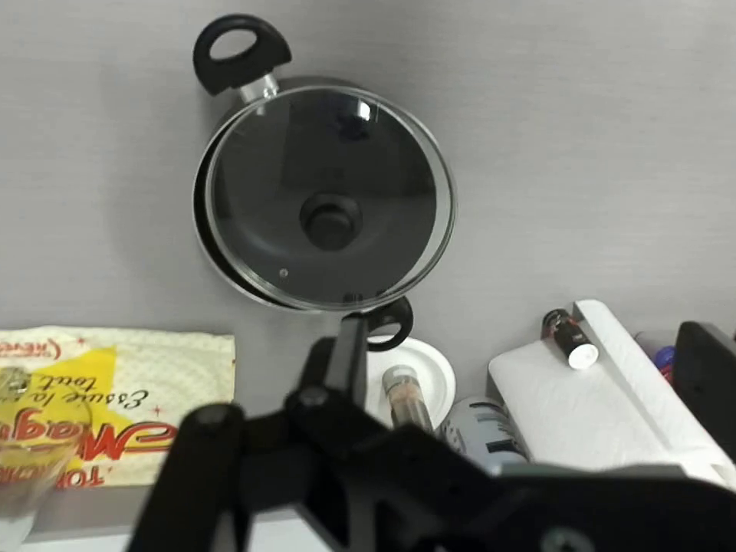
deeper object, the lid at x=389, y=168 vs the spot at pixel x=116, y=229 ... the spot at pixel x=116, y=229
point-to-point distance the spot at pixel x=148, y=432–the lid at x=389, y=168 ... 53 centimeters
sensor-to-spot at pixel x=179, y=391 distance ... 80 centimeters
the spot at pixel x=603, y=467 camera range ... 61 centimeters
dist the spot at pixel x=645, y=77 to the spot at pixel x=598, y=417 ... 41 centimeters
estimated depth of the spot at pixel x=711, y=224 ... 76 centimeters
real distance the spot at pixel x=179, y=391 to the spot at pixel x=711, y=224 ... 78 centimeters
